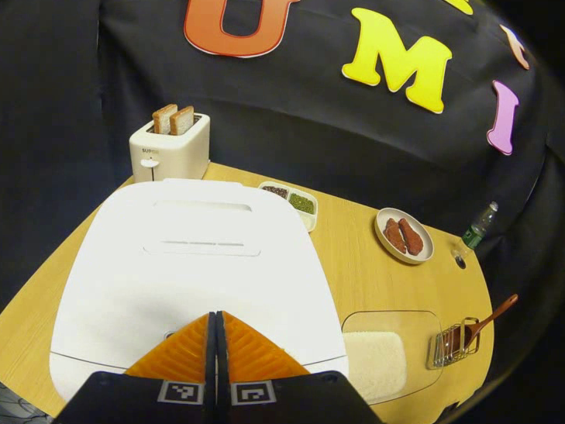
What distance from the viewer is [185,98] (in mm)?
576

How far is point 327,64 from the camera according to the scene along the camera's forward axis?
538 mm

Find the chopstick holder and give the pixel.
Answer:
(455, 342)

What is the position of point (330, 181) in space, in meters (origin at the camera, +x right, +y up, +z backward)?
(0.150, 0.103, -0.747)

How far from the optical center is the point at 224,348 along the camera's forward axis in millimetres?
104

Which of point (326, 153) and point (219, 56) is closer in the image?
point (219, 56)

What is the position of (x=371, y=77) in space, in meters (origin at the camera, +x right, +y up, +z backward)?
(0.267, 0.402, -0.551)

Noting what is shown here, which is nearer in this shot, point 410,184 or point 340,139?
point 340,139

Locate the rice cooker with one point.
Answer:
(195,268)

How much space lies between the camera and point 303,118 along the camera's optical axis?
627mm

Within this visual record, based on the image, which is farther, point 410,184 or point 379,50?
point 410,184

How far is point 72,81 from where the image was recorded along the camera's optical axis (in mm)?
390

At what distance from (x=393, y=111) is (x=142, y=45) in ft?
2.404

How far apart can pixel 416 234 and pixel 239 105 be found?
2.010 feet

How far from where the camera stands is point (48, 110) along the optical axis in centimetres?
36.9

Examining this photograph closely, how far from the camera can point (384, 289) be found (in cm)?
44.5

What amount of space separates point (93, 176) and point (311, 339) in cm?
81.5

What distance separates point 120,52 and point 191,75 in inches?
9.69

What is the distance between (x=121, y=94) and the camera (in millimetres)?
542
